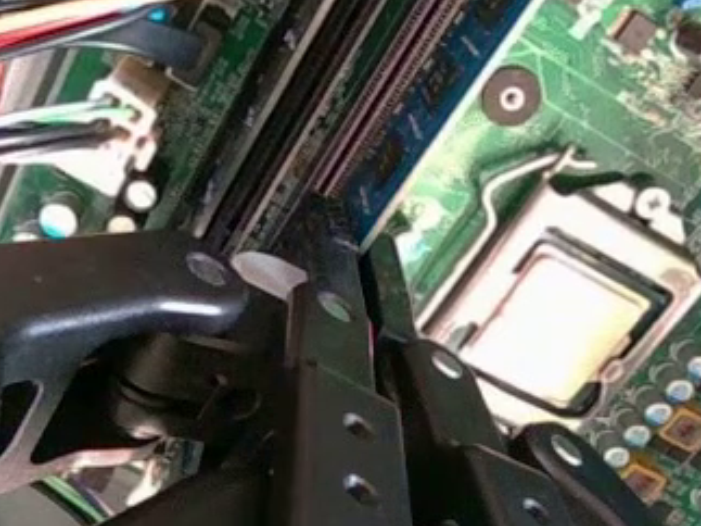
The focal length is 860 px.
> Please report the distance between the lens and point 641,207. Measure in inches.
Approximately 7.4in.
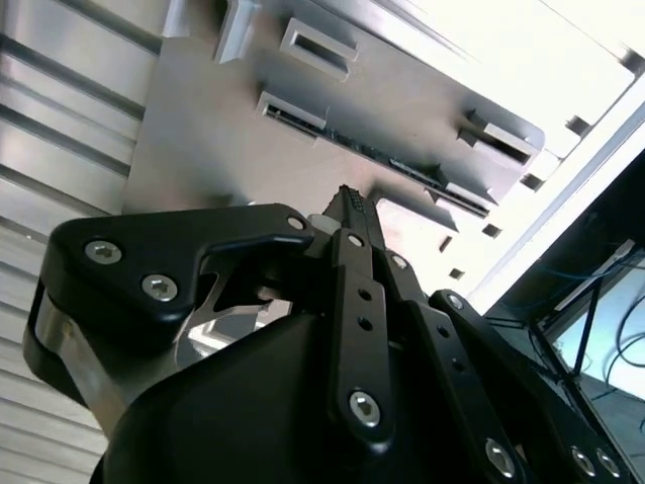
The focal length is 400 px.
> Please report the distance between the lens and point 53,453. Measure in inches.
Approximately 15.9in.
